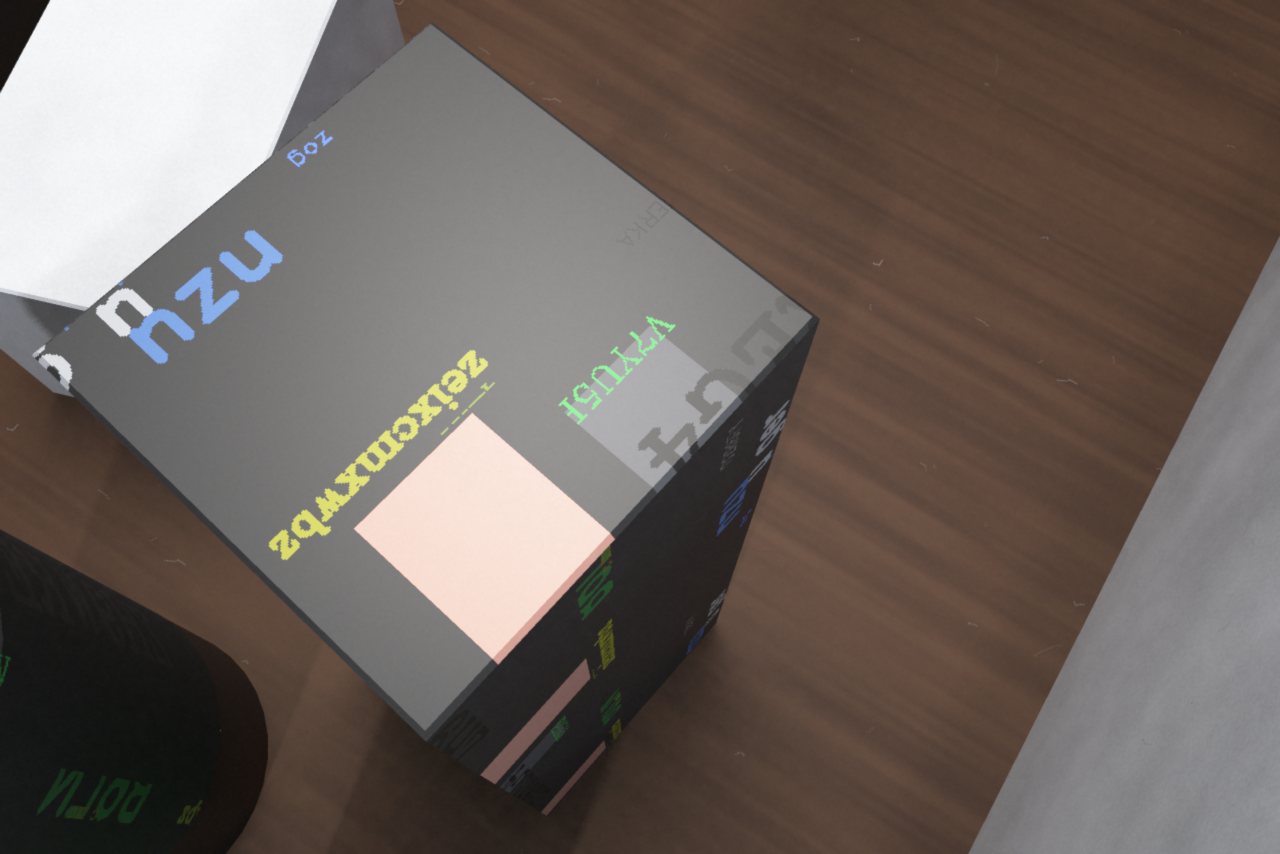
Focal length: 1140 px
What's the straight distance from the box at (459, 407) over to point (178, 156)?
Around 0.194 meters
Compute the depth of the box at (459, 407) in camera coordinates.
Around 0.143 meters
Is it more than 0.4 meters from the camera to point (89, 102)?
No
What's the camera depth reading for point (370, 433)?
Around 0.142 meters
camera to point (178, 156) distance pls
Around 0.297 meters
In this picture, how far from the camera is point (739, 171)?
Around 0.390 meters
